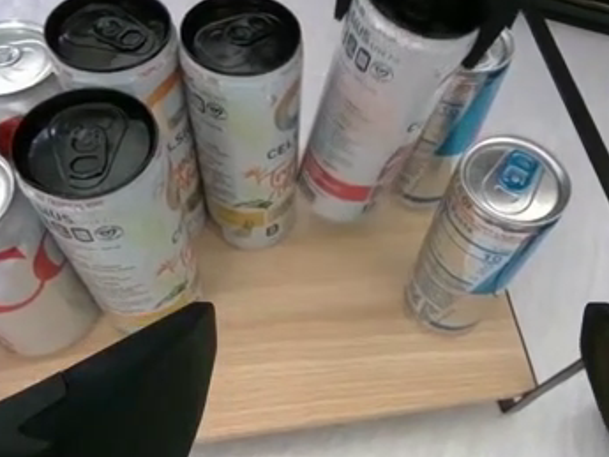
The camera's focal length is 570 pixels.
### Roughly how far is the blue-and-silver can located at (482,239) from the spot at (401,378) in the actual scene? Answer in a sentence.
The distance from the blue-and-silver can located at (482,239) to the spot at (401,378) is 114 mm.

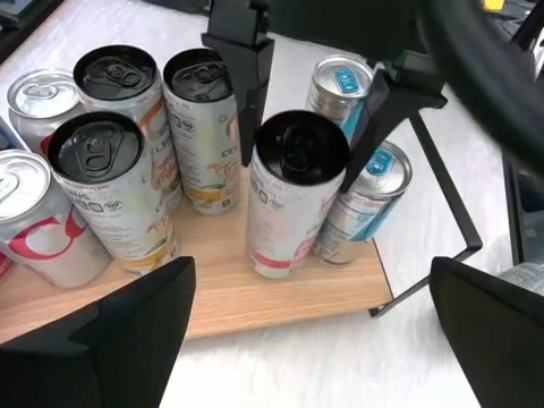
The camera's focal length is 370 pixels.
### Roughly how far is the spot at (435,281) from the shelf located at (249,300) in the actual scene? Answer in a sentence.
The distance from the spot at (435,281) to the shelf located at (249,300) is 248 mm.

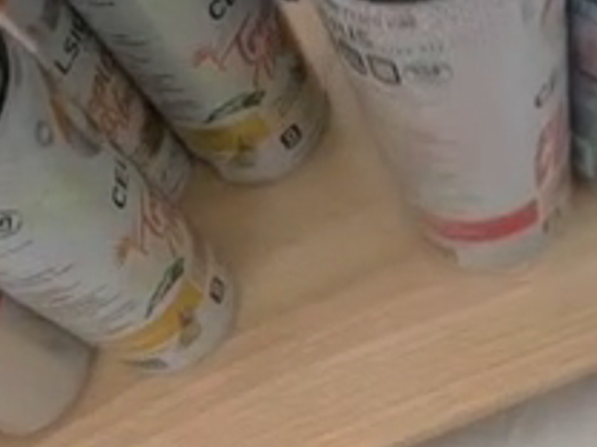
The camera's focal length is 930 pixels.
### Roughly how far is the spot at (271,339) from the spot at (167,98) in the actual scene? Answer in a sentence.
The distance from the spot at (271,339) to the spot at (167,98) is 94 mm.

